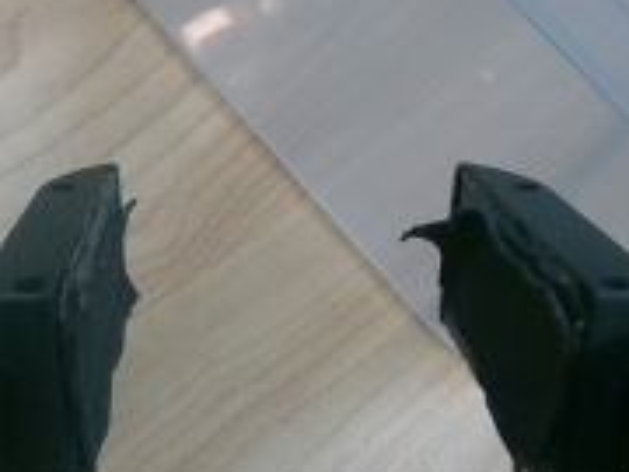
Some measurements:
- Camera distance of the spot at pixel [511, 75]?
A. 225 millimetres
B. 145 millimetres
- B. 145 millimetres
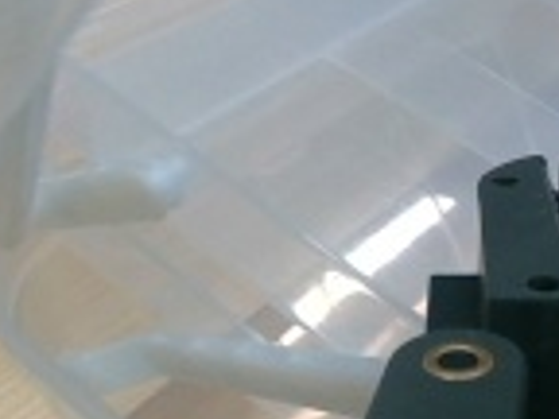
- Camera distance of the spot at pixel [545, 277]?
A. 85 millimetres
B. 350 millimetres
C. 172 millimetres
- A. 85 millimetres
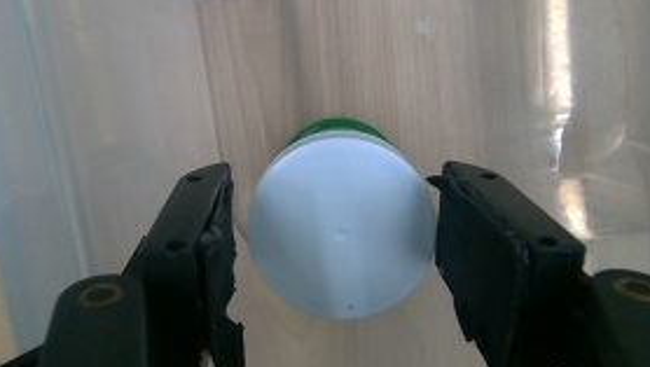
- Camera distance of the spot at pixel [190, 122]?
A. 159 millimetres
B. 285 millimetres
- A. 159 millimetres
